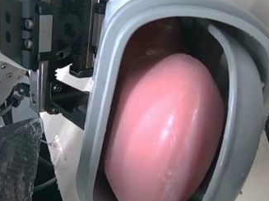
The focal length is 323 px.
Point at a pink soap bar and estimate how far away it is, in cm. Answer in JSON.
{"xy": [162, 134], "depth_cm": 6.6}
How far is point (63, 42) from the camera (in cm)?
17.2
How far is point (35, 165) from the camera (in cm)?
8.4
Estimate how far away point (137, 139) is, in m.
0.071
